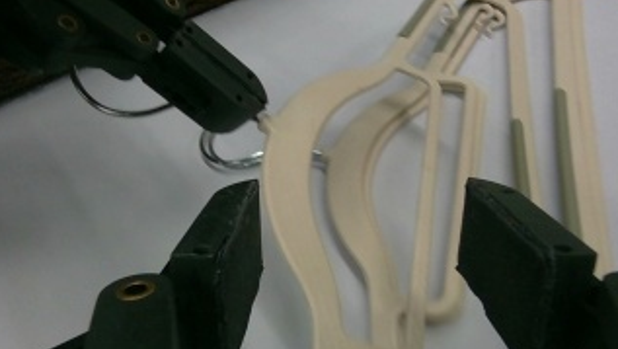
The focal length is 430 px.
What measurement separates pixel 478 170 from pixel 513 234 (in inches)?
5.68

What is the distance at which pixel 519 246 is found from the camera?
7.7 cm

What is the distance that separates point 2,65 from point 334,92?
0.24 meters

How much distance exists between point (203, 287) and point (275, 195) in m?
0.08

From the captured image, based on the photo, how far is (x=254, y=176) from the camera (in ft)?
0.76

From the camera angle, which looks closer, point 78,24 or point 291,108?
point 78,24

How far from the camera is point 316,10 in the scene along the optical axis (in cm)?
34.1

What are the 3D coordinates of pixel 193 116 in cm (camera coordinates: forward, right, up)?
(16.3, -4.3, 2.2)

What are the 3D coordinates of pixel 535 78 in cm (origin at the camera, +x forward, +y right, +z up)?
(25.7, 14.0, 5.9)

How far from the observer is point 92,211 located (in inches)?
8.98

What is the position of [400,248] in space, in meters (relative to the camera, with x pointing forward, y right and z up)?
(0.191, 0.042, -0.034)

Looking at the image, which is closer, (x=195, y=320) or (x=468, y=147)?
(x=195, y=320)

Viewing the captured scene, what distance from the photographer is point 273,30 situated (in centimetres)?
32.9

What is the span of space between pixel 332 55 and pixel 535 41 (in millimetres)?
138

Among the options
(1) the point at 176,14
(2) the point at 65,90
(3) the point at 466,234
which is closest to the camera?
(3) the point at 466,234

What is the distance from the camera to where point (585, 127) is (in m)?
0.22

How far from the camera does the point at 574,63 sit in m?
0.26

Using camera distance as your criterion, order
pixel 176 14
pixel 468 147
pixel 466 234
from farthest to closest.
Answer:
pixel 468 147, pixel 176 14, pixel 466 234

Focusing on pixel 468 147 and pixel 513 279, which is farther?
pixel 468 147

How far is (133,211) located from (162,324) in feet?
0.58

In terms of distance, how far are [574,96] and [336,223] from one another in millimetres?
162

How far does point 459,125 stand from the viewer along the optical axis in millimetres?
238

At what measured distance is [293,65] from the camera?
0.29 meters
